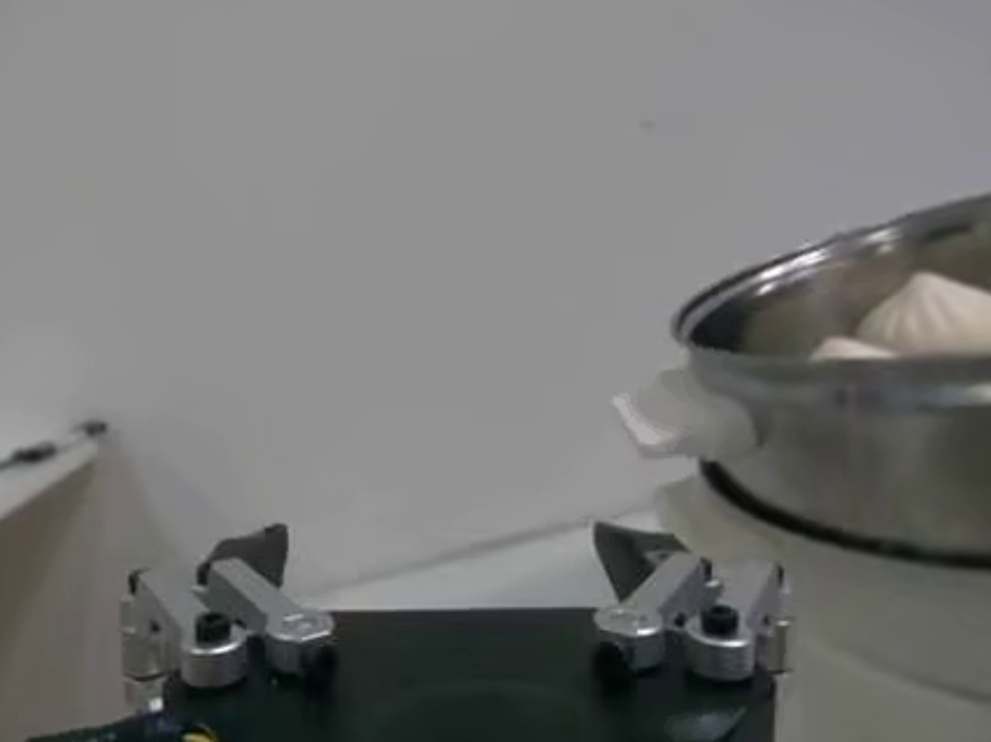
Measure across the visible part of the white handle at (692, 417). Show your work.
Actual span ≈ 4.0 cm
Opposite edges: (638, 444), (726, 401)
Span in the image = √((726 - 638)² + (444 - 401)²) = 98 px
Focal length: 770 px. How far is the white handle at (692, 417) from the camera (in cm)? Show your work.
Distance = focal length × actual span / span in the image = 770 × 4.0 / 98 = 31.4 cm
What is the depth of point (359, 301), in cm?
67.9
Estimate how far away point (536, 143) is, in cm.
63.3
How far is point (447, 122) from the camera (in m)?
0.637
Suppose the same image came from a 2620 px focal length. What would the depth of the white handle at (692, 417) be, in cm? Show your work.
Distance = focal length × actual span / span in the image = 2620 × 4.0 / 98 = 106.9 cm
